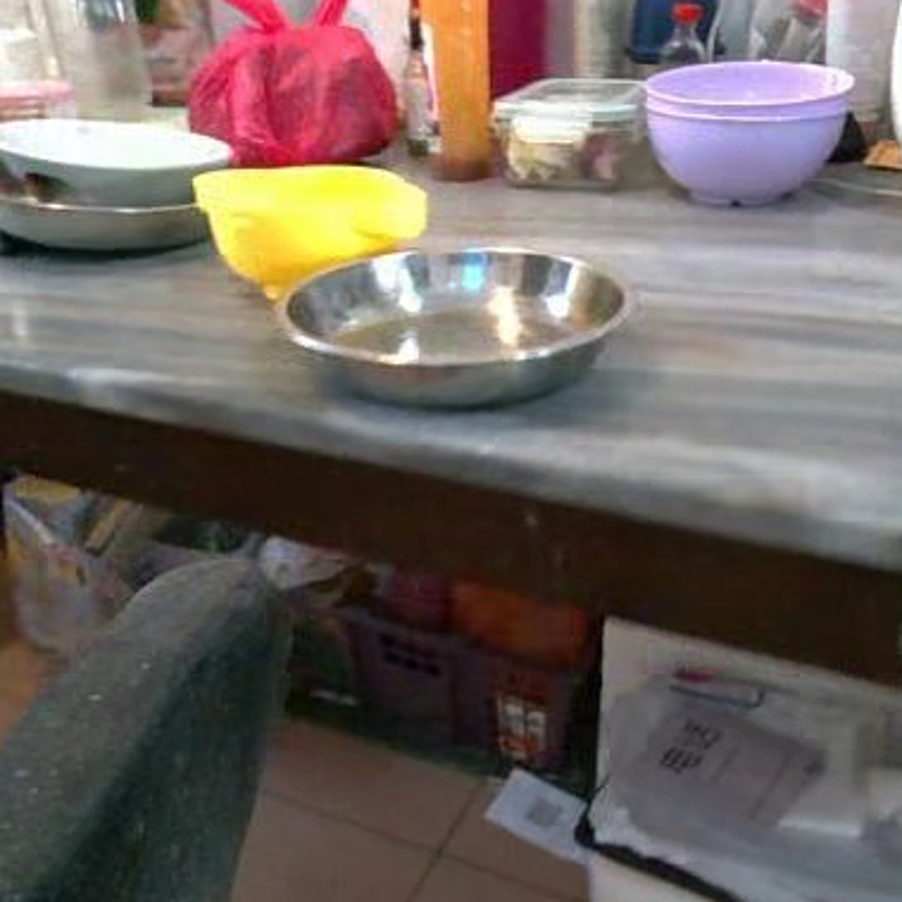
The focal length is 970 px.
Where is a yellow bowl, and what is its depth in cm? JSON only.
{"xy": [286, 224], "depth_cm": 48.2}
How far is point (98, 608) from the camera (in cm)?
106.7
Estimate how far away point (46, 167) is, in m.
0.587
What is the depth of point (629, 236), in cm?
63.5
